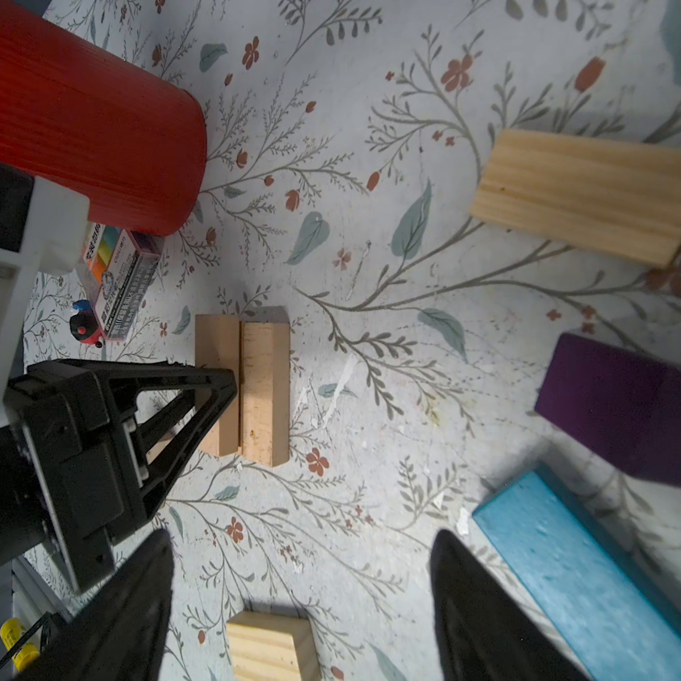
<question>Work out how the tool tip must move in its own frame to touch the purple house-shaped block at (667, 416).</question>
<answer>0.094 m to the right; 0.026 m up; 0.015 m forward</answer>
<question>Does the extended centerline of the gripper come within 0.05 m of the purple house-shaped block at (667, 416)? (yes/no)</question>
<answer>no</answer>
